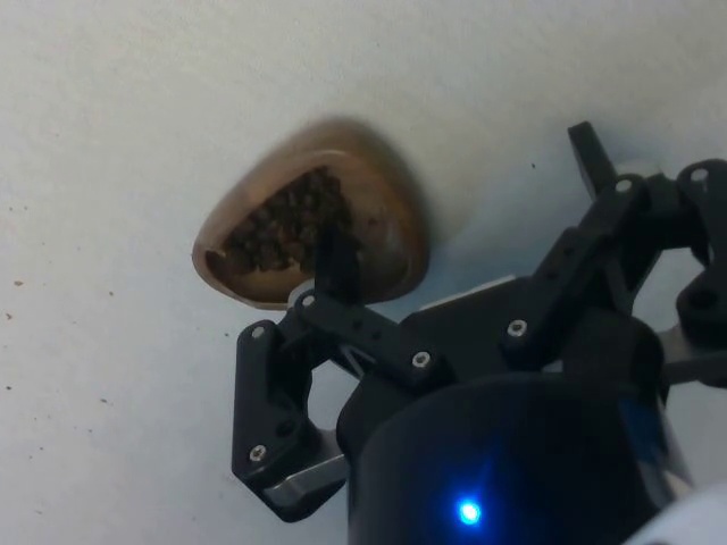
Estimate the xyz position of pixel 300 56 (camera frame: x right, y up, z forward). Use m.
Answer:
(-0.023, 0.081, 0.245)

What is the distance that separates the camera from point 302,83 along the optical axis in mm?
251

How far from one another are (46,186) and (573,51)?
21.1 cm

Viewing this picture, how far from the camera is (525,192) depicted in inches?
10.79

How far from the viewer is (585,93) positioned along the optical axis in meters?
0.248

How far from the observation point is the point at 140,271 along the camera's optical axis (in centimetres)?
31.1

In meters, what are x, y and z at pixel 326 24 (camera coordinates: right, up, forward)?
(-0.013, 0.089, 0.237)

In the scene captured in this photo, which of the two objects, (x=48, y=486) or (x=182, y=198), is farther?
(x=48, y=486)

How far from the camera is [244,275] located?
0.291m

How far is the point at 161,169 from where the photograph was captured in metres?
0.277

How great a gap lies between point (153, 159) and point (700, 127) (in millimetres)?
206

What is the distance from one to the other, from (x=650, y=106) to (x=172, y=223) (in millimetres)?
192

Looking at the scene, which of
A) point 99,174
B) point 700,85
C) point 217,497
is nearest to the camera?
point 700,85

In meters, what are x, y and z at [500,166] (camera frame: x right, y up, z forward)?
(0.052, 0.046, 0.267)

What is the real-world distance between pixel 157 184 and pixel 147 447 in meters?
0.176

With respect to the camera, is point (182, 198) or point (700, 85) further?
point (182, 198)

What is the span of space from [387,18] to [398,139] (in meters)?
0.045

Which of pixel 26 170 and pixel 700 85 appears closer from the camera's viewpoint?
pixel 700 85

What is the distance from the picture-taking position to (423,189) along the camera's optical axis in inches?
10.85

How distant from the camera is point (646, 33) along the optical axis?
233 mm

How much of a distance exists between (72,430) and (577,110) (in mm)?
309

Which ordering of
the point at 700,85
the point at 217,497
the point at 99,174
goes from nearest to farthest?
the point at 700,85 → the point at 99,174 → the point at 217,497

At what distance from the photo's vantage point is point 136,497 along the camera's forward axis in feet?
1.383
